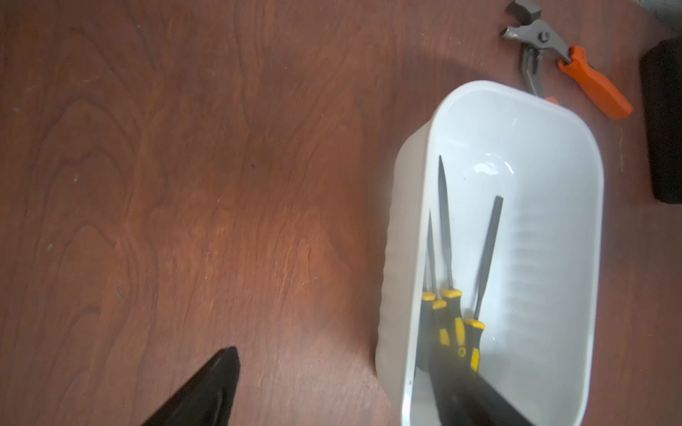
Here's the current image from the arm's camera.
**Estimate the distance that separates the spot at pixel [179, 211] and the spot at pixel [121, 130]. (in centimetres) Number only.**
6.2

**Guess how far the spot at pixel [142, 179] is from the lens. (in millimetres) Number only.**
164

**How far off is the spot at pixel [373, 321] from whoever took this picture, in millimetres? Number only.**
209

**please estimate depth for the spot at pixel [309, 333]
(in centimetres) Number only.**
19.4

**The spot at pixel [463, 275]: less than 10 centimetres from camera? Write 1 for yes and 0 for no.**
0

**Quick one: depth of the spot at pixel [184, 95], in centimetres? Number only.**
17.2

